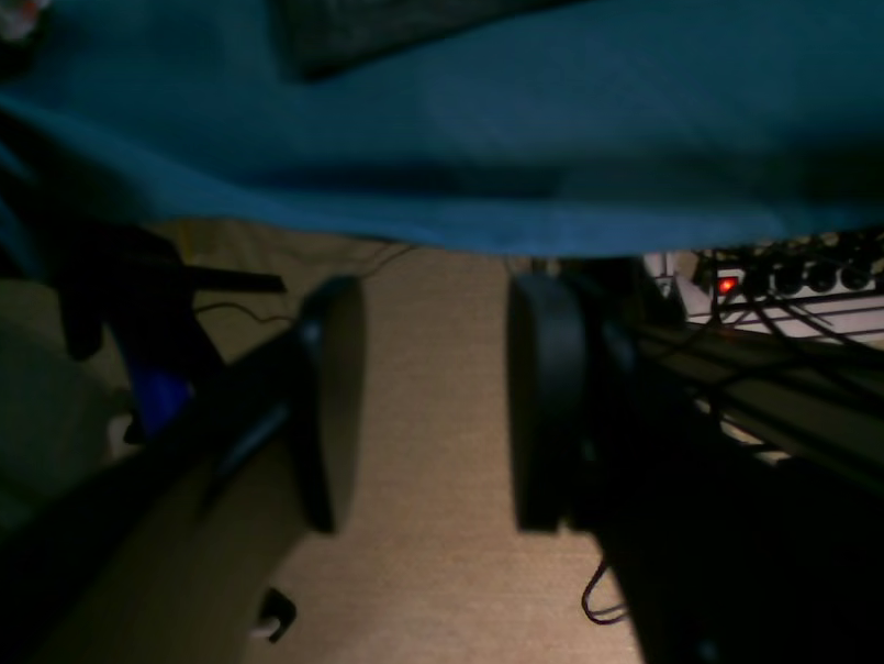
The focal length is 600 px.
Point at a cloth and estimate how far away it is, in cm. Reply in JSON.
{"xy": [749, 103], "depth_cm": 16.3}
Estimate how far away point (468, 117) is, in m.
0.17
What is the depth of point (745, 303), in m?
0.85
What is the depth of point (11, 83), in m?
0.19
